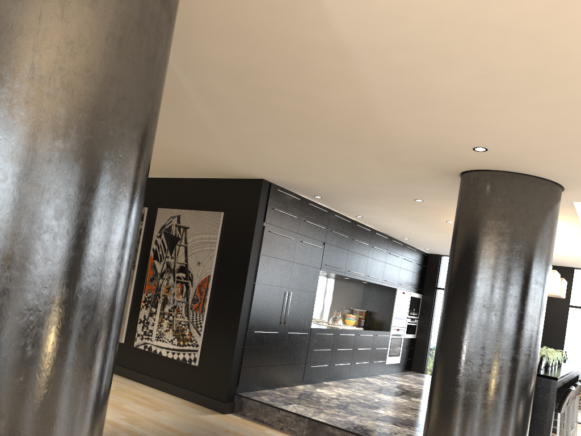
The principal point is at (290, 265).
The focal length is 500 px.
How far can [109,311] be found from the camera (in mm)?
1169

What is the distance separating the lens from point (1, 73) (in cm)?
97

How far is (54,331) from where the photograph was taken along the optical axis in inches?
40.9

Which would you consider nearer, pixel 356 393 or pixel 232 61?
pixel 232 61

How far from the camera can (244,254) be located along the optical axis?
5.83 metres

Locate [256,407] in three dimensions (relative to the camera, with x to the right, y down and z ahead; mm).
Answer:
(-380, 1588, 5631)

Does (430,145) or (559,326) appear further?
(559,326)

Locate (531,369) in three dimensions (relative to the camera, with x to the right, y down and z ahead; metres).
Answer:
(1.97, 0.85, 4.08)

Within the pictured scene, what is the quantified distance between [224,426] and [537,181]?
3.76 meters

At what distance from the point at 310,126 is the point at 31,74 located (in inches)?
114

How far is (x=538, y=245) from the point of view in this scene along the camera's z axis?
406 cm

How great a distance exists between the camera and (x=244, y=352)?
5.85 meters

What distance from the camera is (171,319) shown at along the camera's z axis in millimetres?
6311

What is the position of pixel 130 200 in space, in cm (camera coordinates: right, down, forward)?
(-38, -15, 119)

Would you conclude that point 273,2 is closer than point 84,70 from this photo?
No

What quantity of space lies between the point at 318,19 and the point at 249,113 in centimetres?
147

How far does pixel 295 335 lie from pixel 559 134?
4306 mm

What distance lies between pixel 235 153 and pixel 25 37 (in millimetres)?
3944

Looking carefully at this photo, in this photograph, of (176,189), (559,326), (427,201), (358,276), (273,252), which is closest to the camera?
(427,201)

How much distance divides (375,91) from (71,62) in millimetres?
2195

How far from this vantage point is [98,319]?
1134 millimetres

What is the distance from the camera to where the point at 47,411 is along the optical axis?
1.05m

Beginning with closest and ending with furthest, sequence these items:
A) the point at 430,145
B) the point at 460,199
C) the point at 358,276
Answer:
1. the point at 430,145
2. the point at 460,199
3. the point at 358,276
